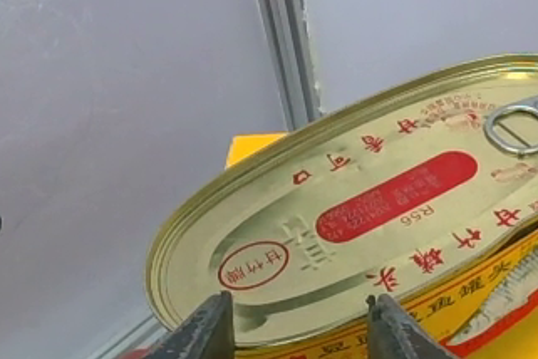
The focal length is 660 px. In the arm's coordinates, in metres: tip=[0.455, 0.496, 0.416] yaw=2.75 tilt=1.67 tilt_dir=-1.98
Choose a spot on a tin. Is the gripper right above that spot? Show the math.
Tin: at (458, 195)
Spot straight below the gripper: (305, 344)
Gap right in the image ≈ 0.042 m
Gap up in the image ≈ 0.041 m
Image right, in the arm's axes = (cos(yaw), sin(yaw)) = (cos(2.75), sin(2.75)) = (-0.924, 0.382)
Image up, in the arm's axes = (-sin(yaw), cos(yaw)) = (-0.382, -0.924)
Move = gap right × image right + gap up × image up = 0.042 × (-0.924, 0.382) + 0.041 × (-0.382, -0.924) = (-0.054, -0.022) m
New position = tip + move = (0.455, 0.496) + (-0.054, -0.022) = (0.401, 0.474) m
Distance to move = √((-0.054)² + (-0.022)²) = 0.058 m
Lined up (within 0.02 m)? 0.058 ≥ 0.02, so no
